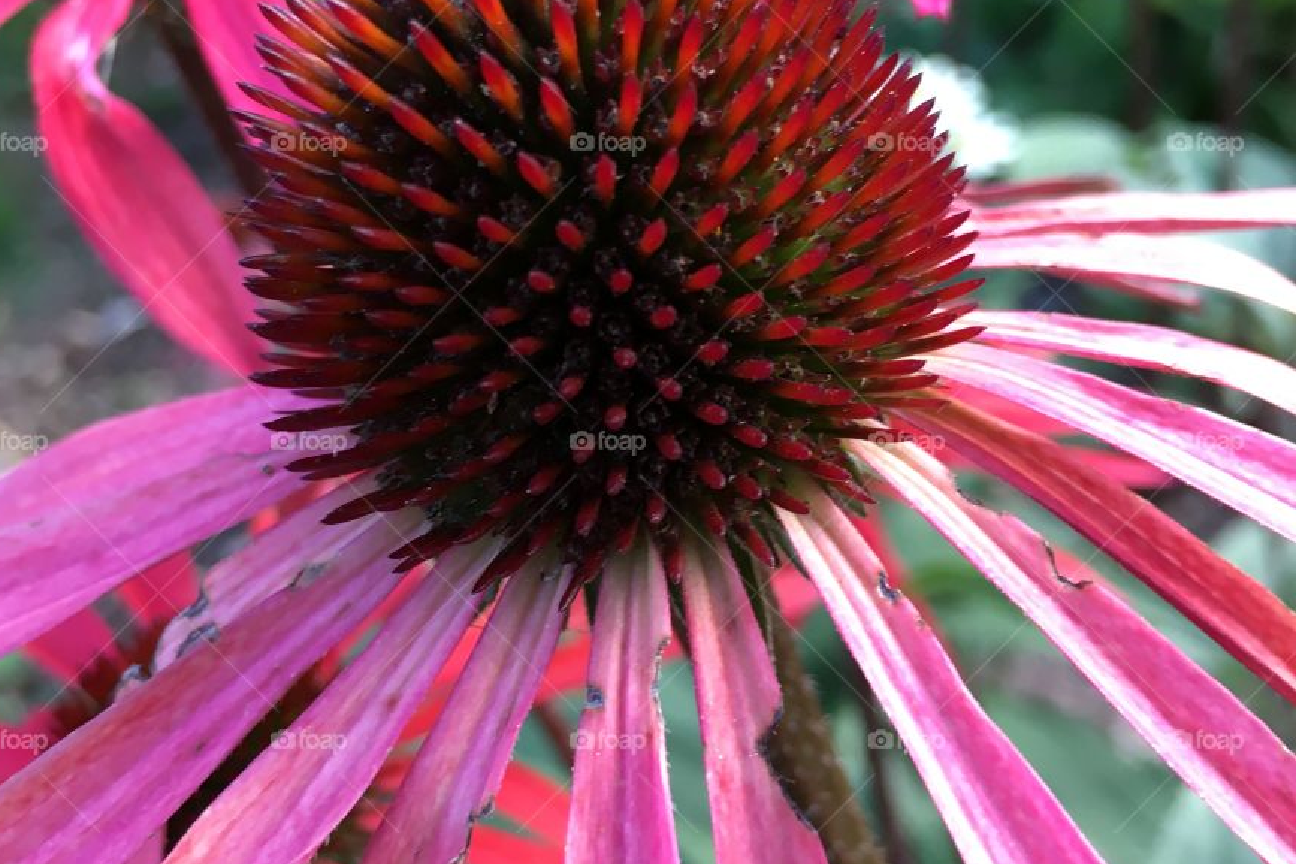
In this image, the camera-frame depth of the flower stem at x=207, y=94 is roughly 0.240 m.
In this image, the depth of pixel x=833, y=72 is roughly 0.192 m.
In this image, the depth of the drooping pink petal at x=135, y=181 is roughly 0.222 m.
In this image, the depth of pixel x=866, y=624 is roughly 0.177 m.
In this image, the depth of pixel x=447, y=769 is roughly 0.175 m.
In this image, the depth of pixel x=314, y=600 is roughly 0.190 m.
